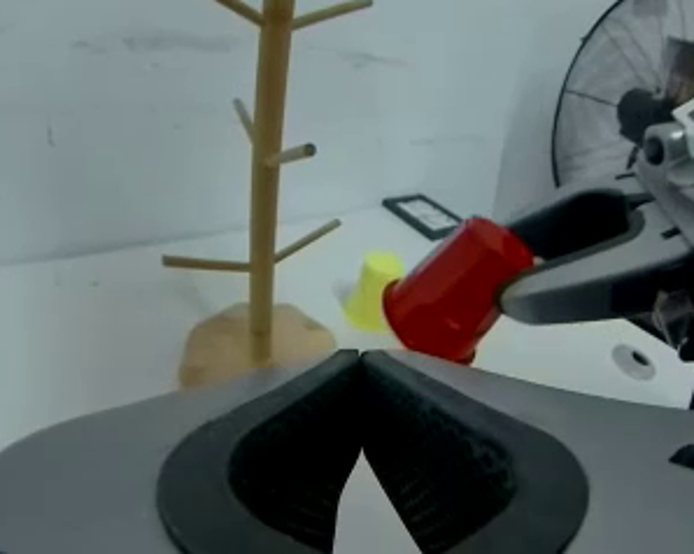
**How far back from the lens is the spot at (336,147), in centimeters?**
Approx. 57.7cm.

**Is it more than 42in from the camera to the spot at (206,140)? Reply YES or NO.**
NO.

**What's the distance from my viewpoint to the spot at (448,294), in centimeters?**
Approx. 19.3cm.

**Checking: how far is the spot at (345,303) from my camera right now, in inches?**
Approx. 18.3in.

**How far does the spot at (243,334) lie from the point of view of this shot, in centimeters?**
Approx. 38.1cm.

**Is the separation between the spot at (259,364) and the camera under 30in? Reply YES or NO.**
YES.

